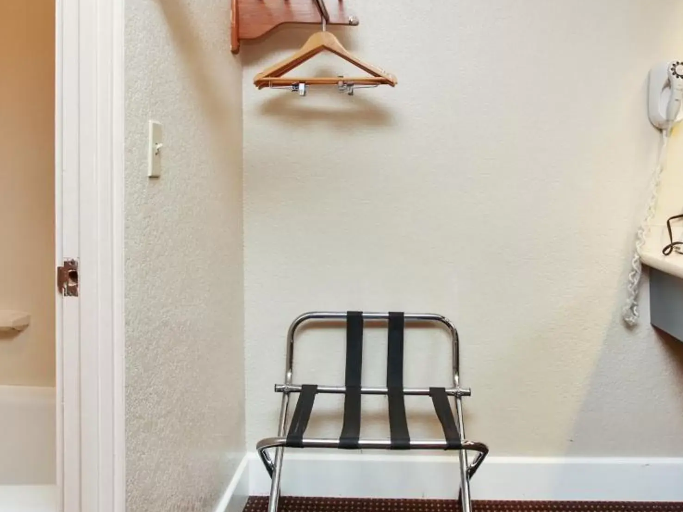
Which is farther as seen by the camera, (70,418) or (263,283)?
(263,283)

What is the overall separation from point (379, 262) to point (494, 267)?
39cm

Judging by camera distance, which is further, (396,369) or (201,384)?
(396,369)

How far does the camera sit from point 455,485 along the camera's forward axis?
72.7 inches

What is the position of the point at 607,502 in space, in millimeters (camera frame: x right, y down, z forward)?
(908, 821, 1802)

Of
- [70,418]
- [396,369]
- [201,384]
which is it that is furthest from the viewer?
[396,369]

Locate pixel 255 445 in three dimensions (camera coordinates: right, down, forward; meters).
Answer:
(-0.28, 0.64, 1.93)

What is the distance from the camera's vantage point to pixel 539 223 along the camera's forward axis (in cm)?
171

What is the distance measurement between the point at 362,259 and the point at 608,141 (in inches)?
36.1

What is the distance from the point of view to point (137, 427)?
44.6 inches

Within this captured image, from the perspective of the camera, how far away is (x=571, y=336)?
1.75 meters

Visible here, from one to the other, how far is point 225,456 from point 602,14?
1.85m

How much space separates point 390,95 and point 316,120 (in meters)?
0.26

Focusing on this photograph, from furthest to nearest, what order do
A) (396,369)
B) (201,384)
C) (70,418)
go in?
(396,369)
(201,384)
(70,418)

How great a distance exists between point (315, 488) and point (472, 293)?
852 millimetres

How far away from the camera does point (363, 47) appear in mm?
1672

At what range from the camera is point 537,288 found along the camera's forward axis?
1744 millimetres

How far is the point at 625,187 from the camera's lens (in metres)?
1.66

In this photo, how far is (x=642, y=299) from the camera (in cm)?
172

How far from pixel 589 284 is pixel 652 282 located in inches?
8.4

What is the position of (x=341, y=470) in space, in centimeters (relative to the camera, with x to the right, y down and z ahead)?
(1, 71, 188)

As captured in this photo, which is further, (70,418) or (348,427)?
(348,427)

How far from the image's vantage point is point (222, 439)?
166 centimetres
